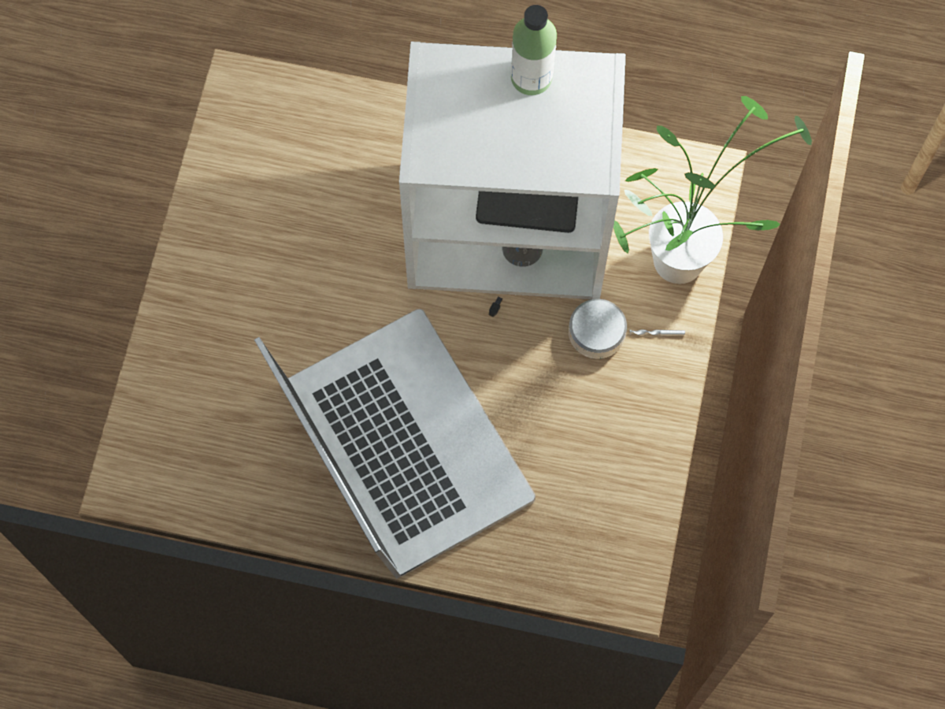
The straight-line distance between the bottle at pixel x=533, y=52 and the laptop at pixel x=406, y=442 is 0.64 m.
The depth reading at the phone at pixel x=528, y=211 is 2.60 m.
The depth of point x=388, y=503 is 2.66 m.
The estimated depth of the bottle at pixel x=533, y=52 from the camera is 2.35 m.
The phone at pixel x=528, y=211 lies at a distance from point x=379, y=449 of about 0.41 m.
